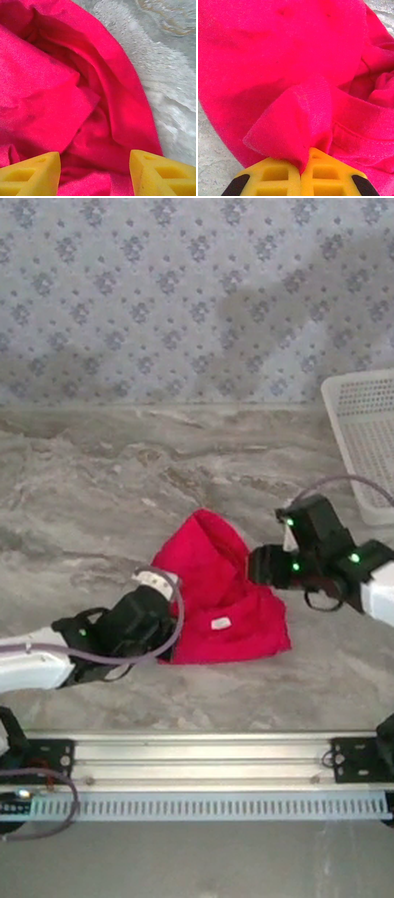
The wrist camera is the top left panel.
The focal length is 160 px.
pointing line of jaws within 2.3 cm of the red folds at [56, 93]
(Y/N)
N
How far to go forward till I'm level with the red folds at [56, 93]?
Approximately 9.4 cm
